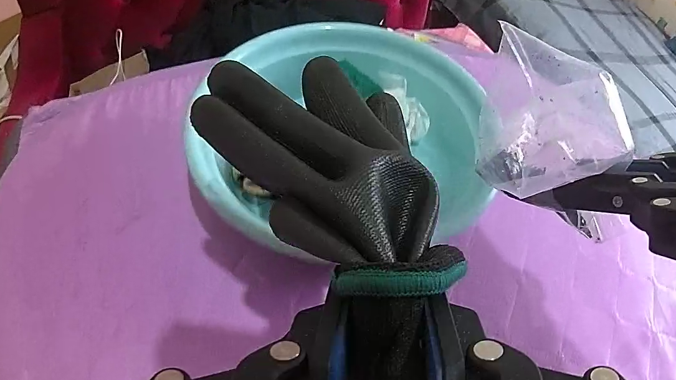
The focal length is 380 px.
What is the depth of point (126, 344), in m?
0.239
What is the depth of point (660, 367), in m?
0.290
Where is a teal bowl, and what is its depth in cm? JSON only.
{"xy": [453, 100], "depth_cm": 37.3}
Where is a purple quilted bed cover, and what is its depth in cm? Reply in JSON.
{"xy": [103, 277], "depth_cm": 26.5}
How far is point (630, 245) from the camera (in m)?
0.377
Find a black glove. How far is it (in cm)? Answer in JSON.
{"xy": [356, 201], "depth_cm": 11.2}
